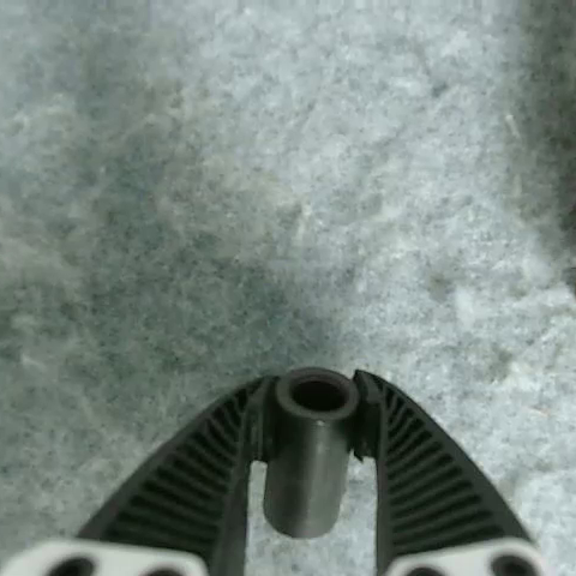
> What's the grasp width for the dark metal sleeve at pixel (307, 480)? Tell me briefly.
Around 1.6 centimeters across.
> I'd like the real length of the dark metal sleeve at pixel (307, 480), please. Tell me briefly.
Somewhere around 3.8 centimeters.
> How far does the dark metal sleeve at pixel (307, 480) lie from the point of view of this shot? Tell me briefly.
Estimated at 11.5 centimeters.
